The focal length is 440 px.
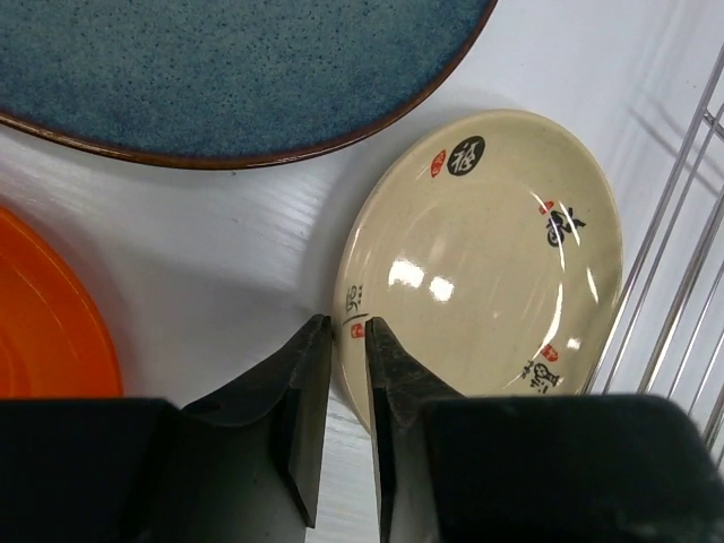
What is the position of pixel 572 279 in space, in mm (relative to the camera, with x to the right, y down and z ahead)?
(102, 1, 216)

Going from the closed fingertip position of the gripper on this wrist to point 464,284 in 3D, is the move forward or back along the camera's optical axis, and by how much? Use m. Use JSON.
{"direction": "forward", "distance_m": 0.041}

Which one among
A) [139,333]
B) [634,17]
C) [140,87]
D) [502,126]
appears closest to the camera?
[140,87]

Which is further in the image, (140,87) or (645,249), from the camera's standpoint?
(645,249)

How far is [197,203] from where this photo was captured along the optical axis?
0.453ft

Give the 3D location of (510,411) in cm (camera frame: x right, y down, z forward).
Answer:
(1.1, 1.0, 3.4)

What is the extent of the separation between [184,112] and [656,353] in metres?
0.28

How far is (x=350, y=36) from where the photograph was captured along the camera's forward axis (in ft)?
0.45

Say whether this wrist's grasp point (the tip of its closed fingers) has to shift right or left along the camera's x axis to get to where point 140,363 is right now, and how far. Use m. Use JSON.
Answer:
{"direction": "left", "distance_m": 0.065}

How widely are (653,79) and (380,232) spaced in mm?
178

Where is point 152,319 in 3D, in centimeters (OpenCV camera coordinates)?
(-6.7, 1.3, 13.8)

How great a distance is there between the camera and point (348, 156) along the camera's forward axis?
0.16 meters

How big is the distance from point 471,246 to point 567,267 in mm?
61

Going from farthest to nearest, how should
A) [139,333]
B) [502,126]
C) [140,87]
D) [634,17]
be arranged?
[634,17] → [502,126] → [139,333] → [140,87]

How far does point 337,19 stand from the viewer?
136 millimetres

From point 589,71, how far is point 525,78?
4.1 centimetres

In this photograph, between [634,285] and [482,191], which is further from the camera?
[634,285]

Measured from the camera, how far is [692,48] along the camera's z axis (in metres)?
0.23

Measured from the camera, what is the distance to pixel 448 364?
7.74 inches

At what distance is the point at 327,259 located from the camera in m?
0.16

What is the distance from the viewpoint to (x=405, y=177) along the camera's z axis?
158mm

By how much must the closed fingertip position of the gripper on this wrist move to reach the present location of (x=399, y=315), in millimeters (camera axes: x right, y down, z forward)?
(20, -1, 29)

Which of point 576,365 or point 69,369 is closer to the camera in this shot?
point 69,369

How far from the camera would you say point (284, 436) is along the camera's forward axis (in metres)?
0.07

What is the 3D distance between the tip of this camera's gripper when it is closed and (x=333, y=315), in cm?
1.2

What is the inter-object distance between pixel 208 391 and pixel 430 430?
0.13 metres

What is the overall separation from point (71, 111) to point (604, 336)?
24.0 centimetres
